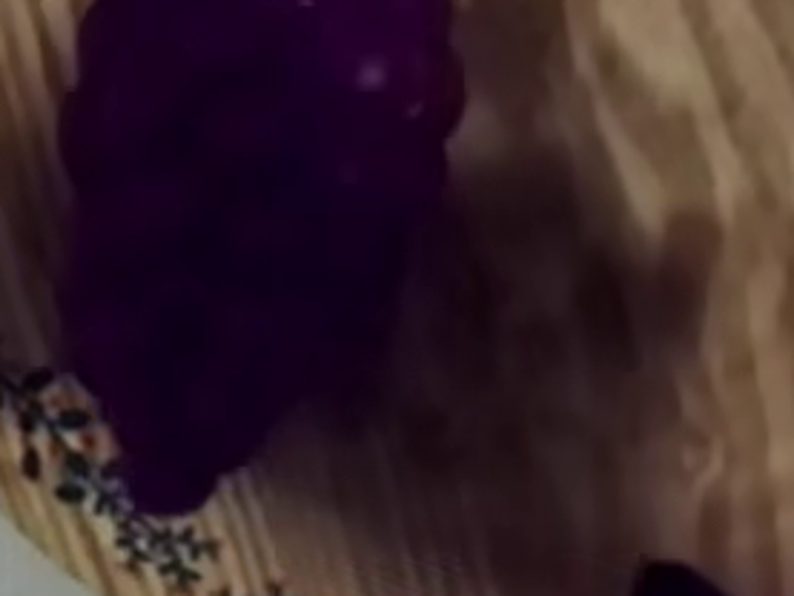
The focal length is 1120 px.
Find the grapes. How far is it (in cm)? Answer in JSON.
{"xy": [259, 193], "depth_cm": 16.5}
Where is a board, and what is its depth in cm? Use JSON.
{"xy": [786, 250], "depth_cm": 20.2}
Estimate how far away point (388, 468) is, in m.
0.229
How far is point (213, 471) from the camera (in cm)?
19.6
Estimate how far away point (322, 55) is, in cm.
15.5
